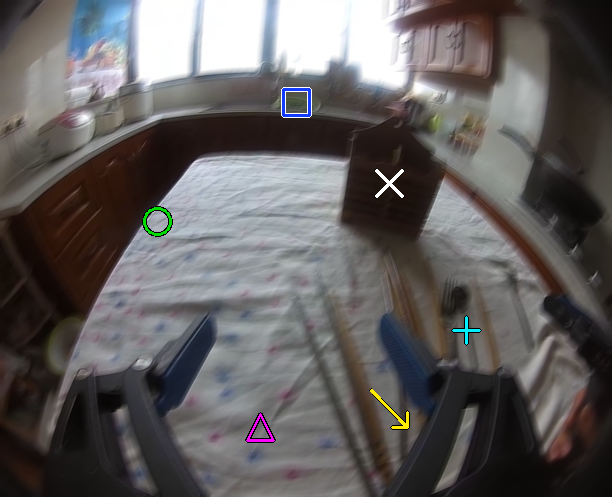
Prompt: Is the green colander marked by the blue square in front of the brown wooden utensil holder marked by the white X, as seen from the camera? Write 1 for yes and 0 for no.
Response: 0

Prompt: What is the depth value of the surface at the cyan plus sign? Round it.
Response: 22 cm.

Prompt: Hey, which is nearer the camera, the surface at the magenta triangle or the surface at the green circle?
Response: The surface at the magenta triangle.

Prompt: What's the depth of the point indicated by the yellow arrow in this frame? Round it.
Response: 14 cm.

